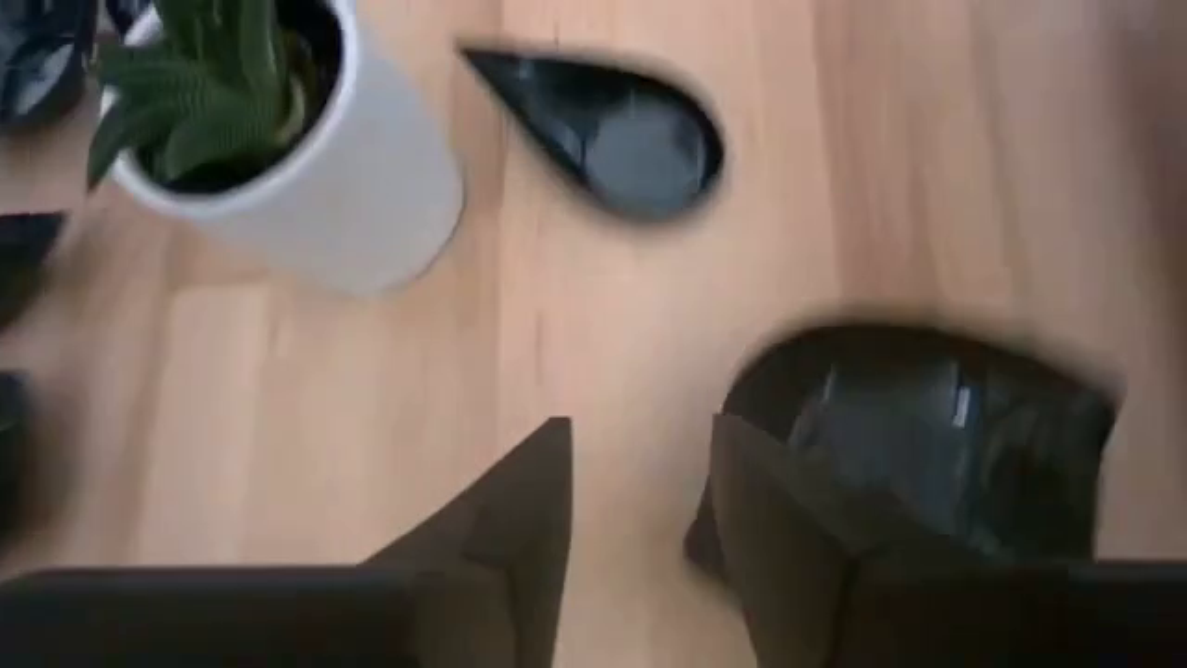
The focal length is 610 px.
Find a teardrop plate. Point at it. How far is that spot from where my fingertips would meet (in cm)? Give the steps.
Where the fingertips would meet: pixel (649, 441), depth ≈ 10.9 cm
Teardrop plate: pixel (612, 138), depth ≈ 20.0 cm
Ahead = object depth - fingertip depth = 20.0 - 10.9 = 9.1 cm
Right of the fingertips ≈ -0.3 cm
Down from the fingertips ≈ -8.5 cm
Distance = √(ahead² + right² + down²) = √(9.1² + (-0.3)² + (-8.5)²) = 12.5 cm
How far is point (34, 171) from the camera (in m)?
0.261
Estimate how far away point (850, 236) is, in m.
0.189
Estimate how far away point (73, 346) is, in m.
0.236
